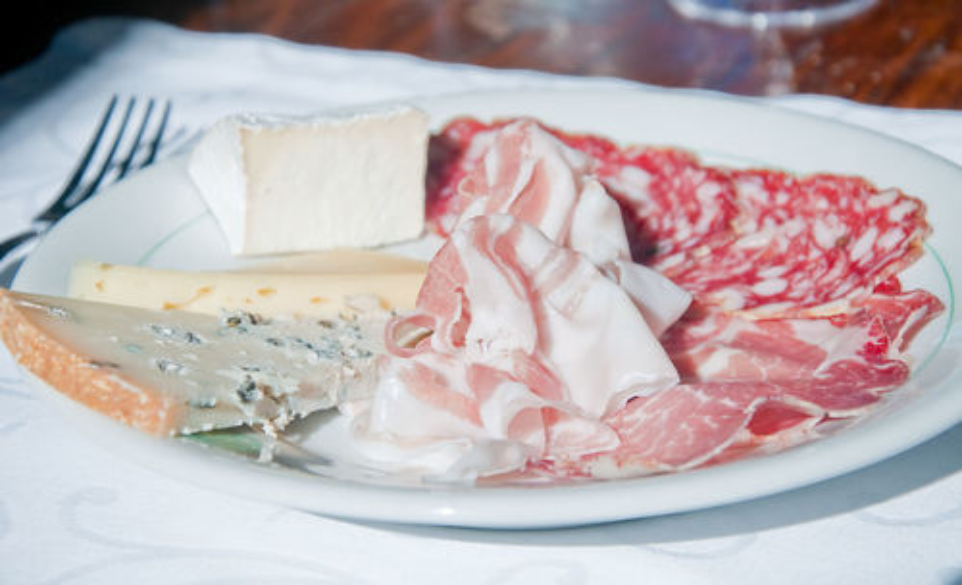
* **the pale yellow cheese slice at (262, 285) depth:** 0.504 metres
* **estimated width of the folded ham ribbon at (524, 324):** 0.092 metres
* **length of the pale yellow cheese slice at (262, 285):** 0.103 metres
* **the folded ham ribbon at (524, 324) distance to camera:** 0.449 metres
